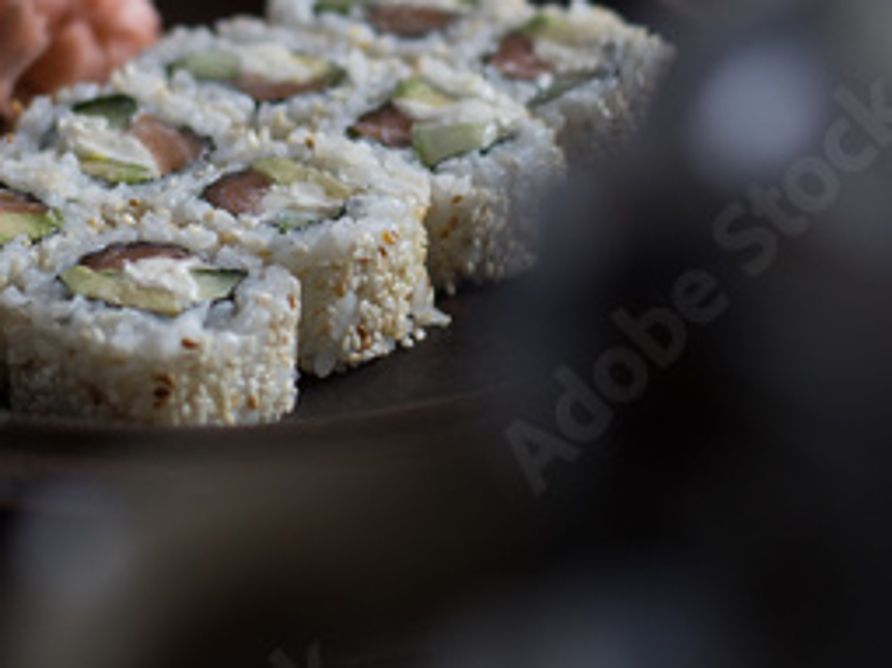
> how long is the sushi roll at (152, 330) actually, not in the image
Estimated 4.3cm.
